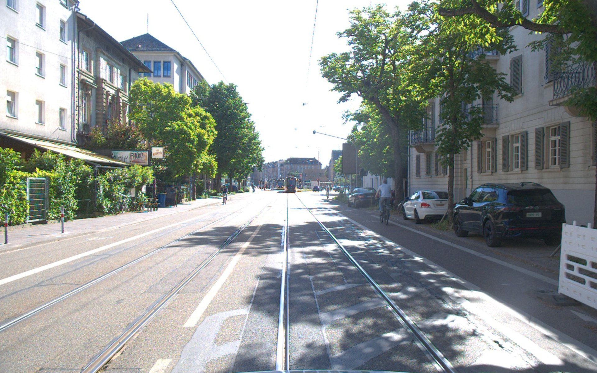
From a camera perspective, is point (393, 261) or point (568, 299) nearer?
point (568, 299)

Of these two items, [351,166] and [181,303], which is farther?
[351,166]

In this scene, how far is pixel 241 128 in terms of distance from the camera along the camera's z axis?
228 ft

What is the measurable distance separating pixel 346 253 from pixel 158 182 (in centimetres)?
2835

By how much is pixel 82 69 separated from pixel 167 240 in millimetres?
28837

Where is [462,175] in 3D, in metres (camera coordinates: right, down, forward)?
(9.86, -0.45, 31.07)

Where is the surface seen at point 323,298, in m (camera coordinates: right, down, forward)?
(0.28, 1.51, 6.92)

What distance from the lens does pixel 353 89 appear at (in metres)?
26.4

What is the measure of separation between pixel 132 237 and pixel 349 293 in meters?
9.83

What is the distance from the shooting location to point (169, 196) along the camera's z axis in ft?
124

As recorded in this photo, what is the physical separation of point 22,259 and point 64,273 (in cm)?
281

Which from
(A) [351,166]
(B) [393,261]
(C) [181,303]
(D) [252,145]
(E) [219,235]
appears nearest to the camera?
(C) [181,303]

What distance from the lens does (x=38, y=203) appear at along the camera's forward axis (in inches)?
802

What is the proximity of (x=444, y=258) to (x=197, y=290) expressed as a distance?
5966mm

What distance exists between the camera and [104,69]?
138 ft

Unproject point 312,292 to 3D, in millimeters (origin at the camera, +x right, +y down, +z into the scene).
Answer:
(138, 1521, 7342)

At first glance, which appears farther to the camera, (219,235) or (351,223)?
(351,223)

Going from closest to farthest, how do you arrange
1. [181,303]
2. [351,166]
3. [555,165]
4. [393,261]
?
1. [181,303]
2. [393,261]
3. [555,165]
4. [351,166]

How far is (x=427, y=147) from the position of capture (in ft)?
118

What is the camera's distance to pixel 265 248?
484 inches

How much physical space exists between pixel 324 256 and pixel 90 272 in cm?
468

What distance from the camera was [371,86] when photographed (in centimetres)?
2634

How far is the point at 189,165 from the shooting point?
41.5 meters
